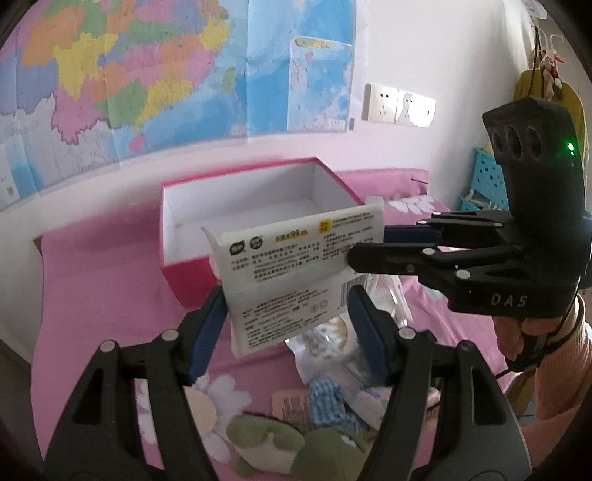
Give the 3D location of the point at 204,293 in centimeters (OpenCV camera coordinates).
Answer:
(-10.9, 7.7, 27.7)

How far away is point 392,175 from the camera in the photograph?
54.4cm

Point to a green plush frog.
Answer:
[281,444]

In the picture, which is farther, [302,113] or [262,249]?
[302,113]

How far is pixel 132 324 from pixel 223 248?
0.897ft

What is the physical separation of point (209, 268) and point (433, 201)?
590mm

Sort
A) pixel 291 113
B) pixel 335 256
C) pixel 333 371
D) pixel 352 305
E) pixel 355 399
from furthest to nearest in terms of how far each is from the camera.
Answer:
pixel 291 113 → pixel 333 371 → pixel 355 399 → pixel 335 256 → pixel 352 305

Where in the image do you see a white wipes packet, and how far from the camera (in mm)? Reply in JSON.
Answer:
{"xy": [292, 274], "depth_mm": 124}

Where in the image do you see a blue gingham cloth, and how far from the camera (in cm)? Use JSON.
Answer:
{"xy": [329, 407], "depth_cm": 18.1}

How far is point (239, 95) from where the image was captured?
321mm

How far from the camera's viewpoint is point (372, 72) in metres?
0.361

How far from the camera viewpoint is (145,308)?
27.7cm

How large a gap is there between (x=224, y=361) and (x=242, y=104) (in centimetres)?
38.3

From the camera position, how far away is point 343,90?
1.226 ft

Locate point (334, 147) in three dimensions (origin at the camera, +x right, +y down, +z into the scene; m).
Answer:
(0.100, -0.187, 0.458)

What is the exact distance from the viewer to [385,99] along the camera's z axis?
0.408m

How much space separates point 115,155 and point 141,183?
0.076m

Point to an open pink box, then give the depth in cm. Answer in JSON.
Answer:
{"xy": [192, 274], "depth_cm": 24.2}

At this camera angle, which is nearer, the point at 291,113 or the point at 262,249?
the point at 262,249

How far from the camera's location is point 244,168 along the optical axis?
0.373m

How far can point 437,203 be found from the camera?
52.7 centimetres
